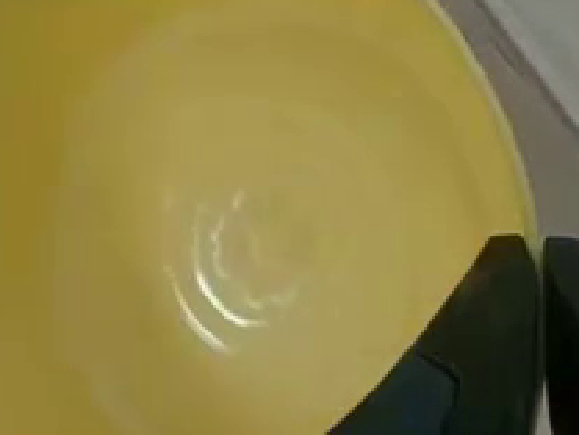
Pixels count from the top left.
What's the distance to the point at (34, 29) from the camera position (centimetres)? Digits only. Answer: 15.9
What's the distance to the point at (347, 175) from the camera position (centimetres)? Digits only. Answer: 16.4
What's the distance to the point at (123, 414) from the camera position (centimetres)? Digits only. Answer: 17.7
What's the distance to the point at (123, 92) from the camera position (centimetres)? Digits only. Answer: 17.4
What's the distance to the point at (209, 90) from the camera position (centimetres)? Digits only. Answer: 17.1
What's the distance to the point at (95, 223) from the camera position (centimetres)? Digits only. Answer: 17.9
